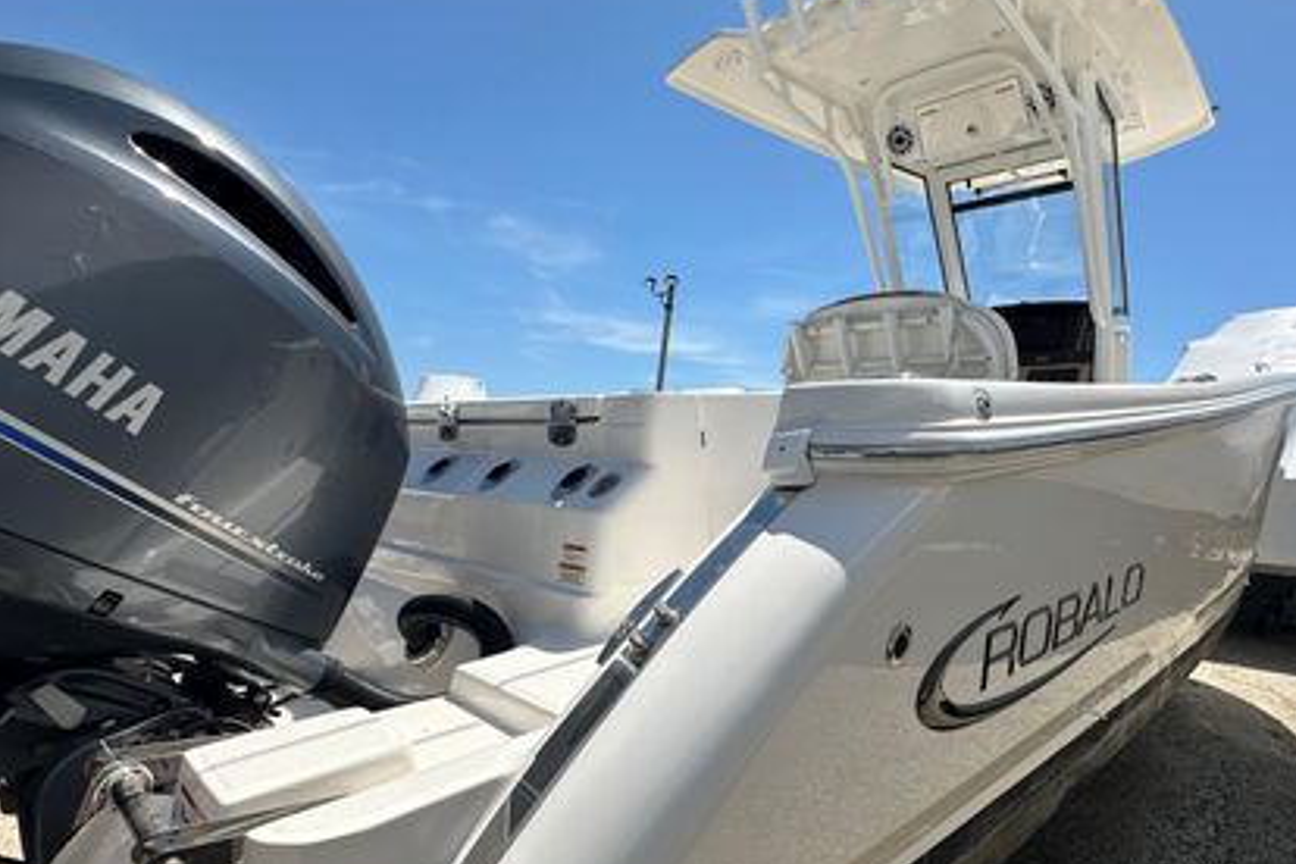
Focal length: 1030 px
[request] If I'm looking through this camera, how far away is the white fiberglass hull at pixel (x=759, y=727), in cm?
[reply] 219.7
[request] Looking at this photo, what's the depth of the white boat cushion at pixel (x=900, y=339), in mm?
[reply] 4324
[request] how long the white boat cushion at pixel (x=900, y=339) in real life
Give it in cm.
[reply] 92.7
